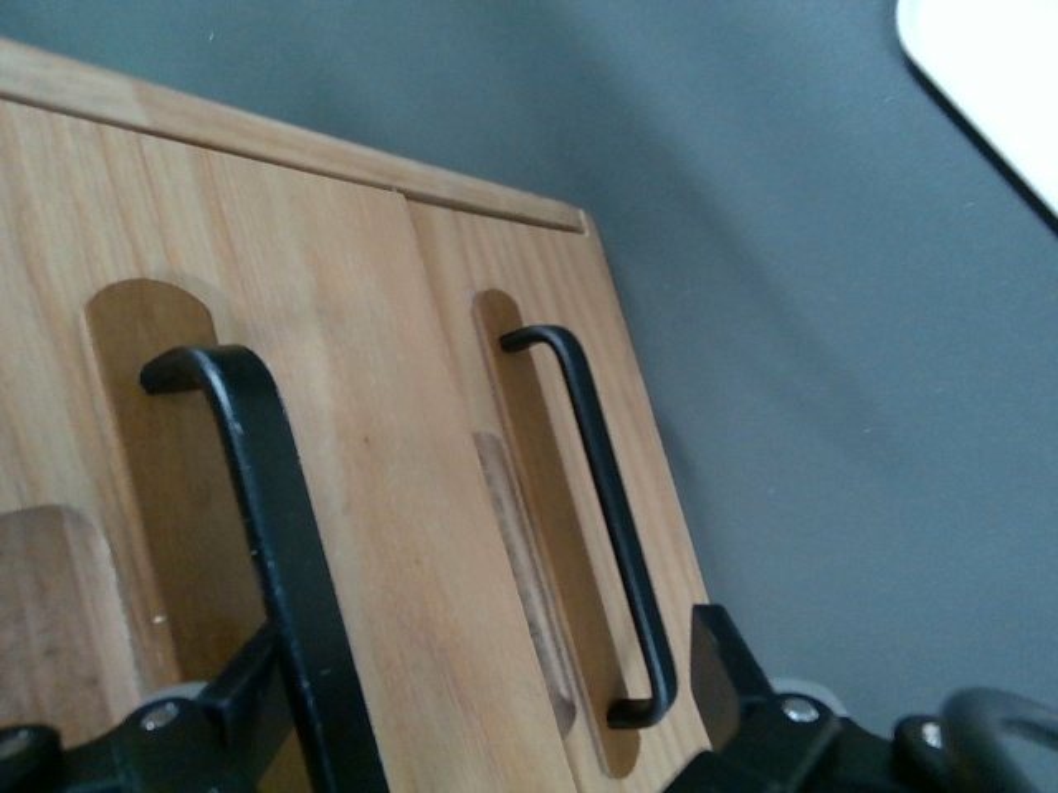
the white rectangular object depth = 27 centimeters
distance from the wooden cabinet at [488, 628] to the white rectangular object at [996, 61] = 31 centimeters
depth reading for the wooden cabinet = 22 centimeters
